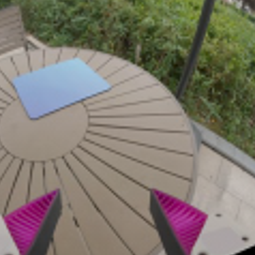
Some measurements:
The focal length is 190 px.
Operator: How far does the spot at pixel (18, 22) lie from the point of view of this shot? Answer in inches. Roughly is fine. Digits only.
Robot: 35
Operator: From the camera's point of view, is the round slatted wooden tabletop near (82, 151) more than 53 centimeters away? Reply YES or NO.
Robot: NO
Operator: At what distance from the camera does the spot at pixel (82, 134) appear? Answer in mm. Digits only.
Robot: 439
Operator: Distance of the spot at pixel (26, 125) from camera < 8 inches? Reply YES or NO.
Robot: NO
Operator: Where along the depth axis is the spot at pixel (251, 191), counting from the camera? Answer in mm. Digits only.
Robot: 1367
